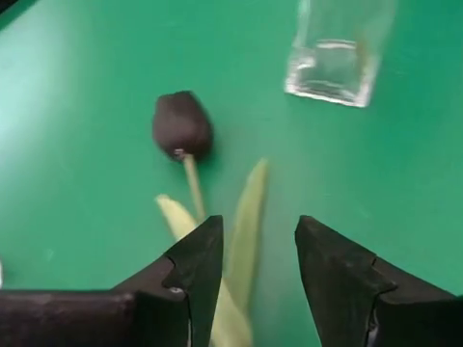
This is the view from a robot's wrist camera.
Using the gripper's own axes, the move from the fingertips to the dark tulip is 4 centimetres to the left, 2 centimetres up and 7 centimetres forward.
